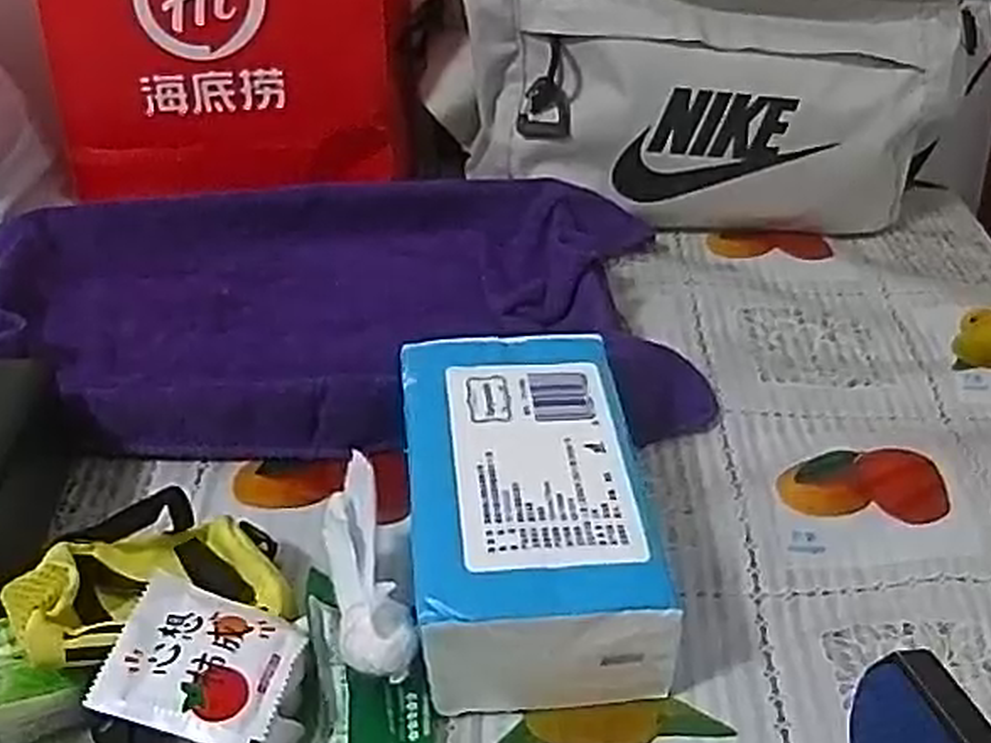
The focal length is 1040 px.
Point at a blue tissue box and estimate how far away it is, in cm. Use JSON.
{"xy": [536, 542], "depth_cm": 35.3}
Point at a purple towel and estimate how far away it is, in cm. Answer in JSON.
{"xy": [254, 321], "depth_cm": 57.7}
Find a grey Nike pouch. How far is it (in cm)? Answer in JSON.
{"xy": [686, 76], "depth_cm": 60.0}
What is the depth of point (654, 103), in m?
0.607
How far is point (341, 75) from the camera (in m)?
0.630
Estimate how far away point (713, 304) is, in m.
0.581
